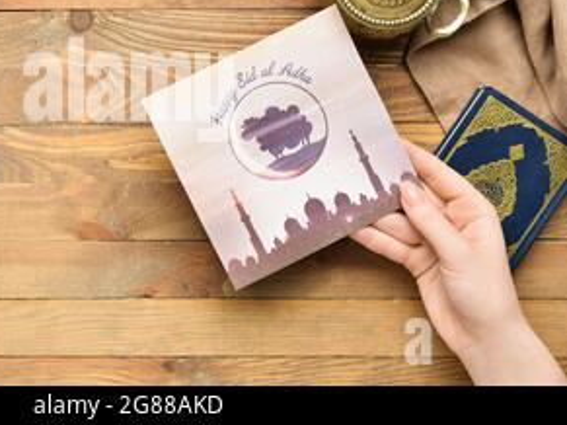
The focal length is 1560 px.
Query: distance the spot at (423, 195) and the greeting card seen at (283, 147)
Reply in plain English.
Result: approx 107 mm
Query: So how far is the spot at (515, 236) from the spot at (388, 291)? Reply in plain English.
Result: Straight line: 101 mm.
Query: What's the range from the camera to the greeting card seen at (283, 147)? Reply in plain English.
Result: 1145 mm from the camera.
